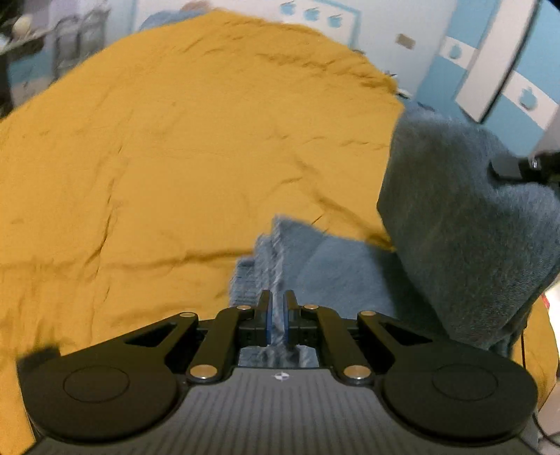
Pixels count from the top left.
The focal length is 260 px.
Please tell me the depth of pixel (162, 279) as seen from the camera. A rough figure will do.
0.29 meters
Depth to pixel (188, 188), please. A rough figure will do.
0.39 meters
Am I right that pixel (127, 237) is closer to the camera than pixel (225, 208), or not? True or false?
True
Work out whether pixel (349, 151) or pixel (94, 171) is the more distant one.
Pixel (349, 151)
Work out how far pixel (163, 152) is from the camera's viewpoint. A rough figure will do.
0.43 meters
